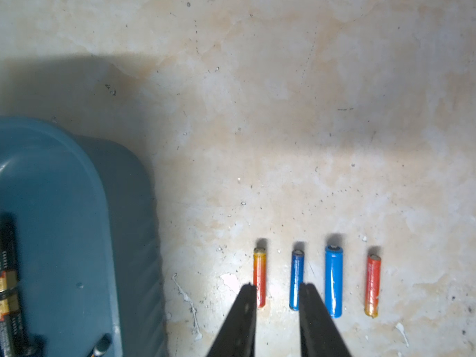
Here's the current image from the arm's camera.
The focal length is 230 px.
gripper advance to level with the shallow teal-blue plastic storage box at (72, 185): 99 millimeters
the shallow teal-blue plastic storage box at (72, 185) horizontal side vs hand: Left
